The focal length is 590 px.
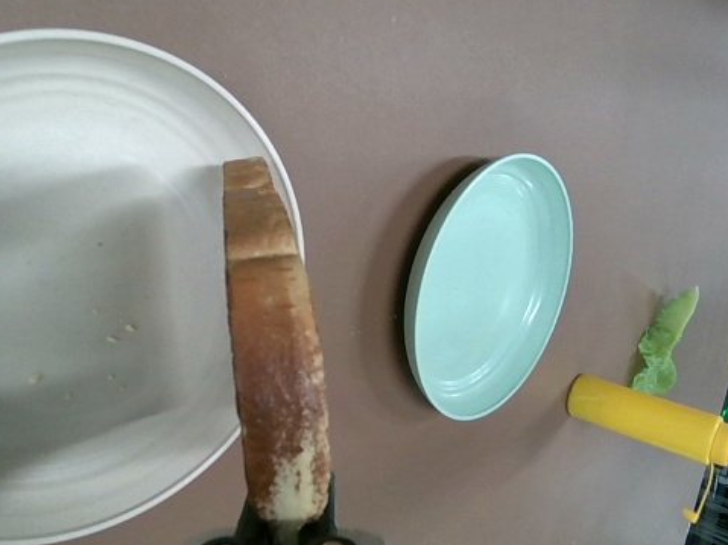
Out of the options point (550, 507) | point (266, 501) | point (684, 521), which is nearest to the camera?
point (266, 501)

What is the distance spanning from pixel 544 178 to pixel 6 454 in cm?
38.9

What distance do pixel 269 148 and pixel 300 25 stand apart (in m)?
0.075

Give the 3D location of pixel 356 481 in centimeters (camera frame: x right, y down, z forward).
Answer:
(-0.6, 14.7, 41.1)

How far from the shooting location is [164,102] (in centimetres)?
23.2

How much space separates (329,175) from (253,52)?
79 millimetres

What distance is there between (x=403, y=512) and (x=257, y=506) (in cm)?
37.4

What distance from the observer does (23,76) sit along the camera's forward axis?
0.628 feet

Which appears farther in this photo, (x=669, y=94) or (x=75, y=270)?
(x=669, y=94)

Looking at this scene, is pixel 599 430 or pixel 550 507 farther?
pixel 599 430

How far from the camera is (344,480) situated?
40.0 cm

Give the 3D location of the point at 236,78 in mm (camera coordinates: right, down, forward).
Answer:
(-59, -90, 270)

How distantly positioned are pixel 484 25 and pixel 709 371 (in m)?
0.968

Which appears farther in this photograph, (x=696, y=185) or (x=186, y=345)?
(x=696, y=185)

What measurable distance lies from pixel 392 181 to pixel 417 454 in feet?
0.722

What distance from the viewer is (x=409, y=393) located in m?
0.433

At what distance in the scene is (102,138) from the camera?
22.1 cm

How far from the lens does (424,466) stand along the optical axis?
1.549 feet

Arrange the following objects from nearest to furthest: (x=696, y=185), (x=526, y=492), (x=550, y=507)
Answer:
1. (x=526, y=492)
2. (x=550, y=507)
3. (x=696, y=185)

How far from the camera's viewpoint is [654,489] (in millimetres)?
1028

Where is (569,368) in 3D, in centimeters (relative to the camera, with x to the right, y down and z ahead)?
(21.6, 10.2, 63.4)

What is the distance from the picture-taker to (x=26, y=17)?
0.205 metres

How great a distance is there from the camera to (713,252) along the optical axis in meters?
0.937
